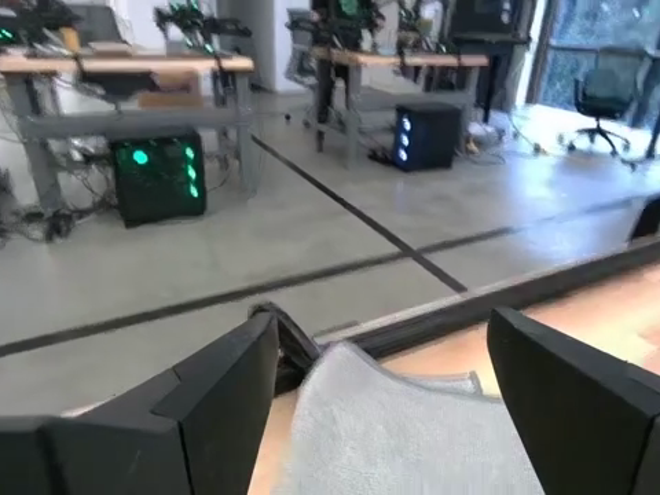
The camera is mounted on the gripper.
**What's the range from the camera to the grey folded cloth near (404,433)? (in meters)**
0.270 m

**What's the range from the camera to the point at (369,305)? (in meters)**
1.840 m

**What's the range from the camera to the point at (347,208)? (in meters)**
2.763 m

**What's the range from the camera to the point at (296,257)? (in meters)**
2.188 m

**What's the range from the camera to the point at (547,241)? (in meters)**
2.425 m

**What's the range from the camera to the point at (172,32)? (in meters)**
2.899 m

